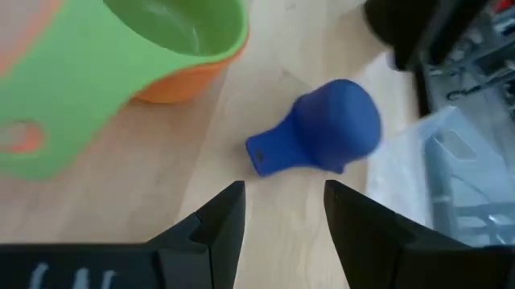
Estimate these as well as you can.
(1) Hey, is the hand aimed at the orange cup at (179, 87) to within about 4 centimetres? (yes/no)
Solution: no
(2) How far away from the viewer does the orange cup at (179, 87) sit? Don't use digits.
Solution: fourteen centimetres
